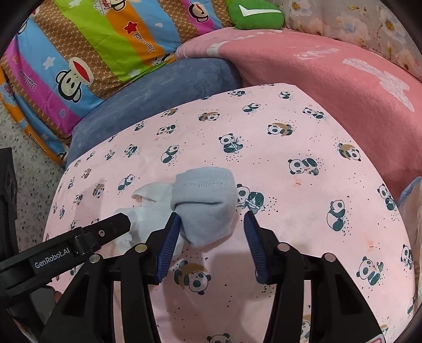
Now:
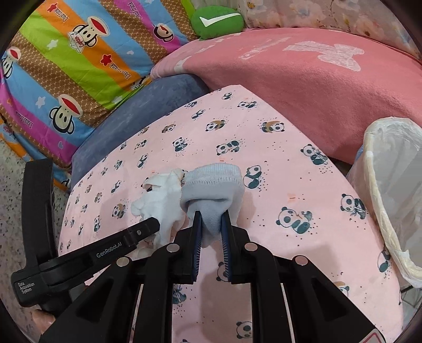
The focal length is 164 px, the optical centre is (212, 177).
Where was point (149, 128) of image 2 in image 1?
[178, 111]
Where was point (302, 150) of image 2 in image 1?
[378, 190]
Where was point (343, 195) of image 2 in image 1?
[403, 246]
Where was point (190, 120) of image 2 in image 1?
[242, 114]
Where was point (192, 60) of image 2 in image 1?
[231, 46]
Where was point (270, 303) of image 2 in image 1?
on the gripper
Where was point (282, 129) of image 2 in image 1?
[359, 158]
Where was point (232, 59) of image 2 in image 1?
[286, 55]
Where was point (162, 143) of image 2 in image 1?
[201, 135]
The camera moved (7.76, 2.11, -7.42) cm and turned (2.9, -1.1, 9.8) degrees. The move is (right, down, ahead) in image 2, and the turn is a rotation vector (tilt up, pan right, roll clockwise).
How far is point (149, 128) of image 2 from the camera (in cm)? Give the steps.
Match in image 1: (178, 111)
Lens distortion: too large to triangulate
Depth ≈ 37.7 cm
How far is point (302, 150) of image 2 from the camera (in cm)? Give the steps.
Match in image 1: (378, 190)
Lens distortion: too large to triangulate
Depth ≈ 18.1 cm
